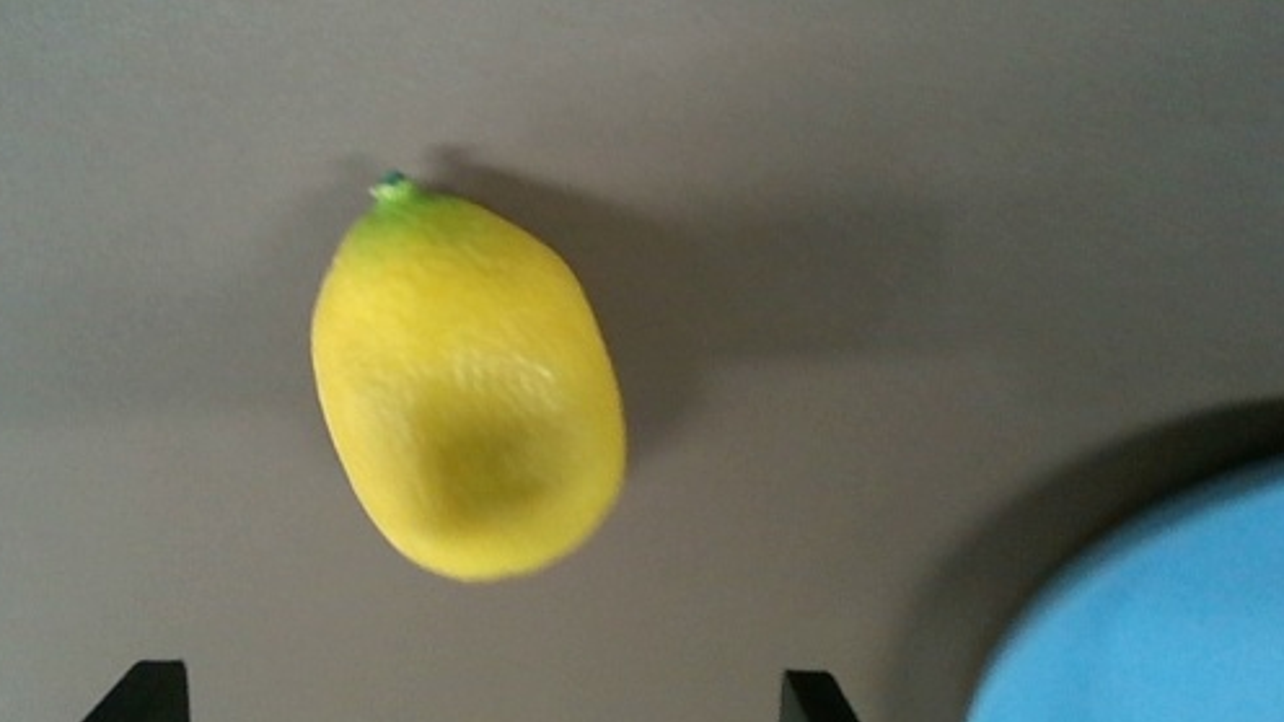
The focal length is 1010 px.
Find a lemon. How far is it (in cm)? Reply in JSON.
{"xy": [464, 389], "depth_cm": 19.0}
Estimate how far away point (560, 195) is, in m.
0.229
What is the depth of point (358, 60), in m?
0.217
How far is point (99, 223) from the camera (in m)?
0.243
